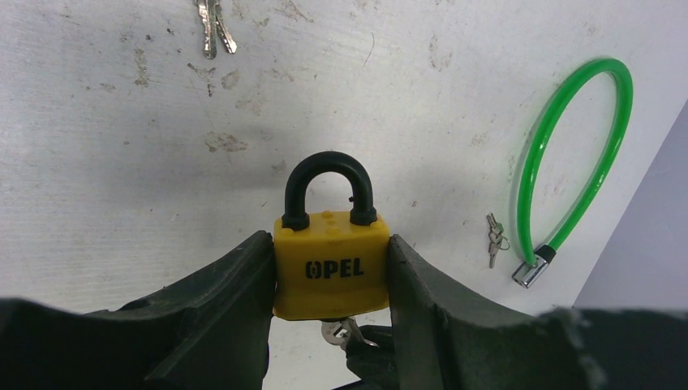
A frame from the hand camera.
What distance separates point (414, 332) from point (271, 331) (inches)? Just the number.
Answer:
8.0
Point (105, 124) is how far from point (317, 184) (inches)? Just the number.
Answer:
4.6
Work out how far point (414, 332) is from the camera's viewpoint. Report lengths in inches. Just the number.
Answer:
3.3
Distance, point (296, 96) to point (353, 62) (inches)? Just the number.
Answer:
1.6
What is the distance between the camera and point (271, 331) (inches)? Just the number.
Answer:
10.3
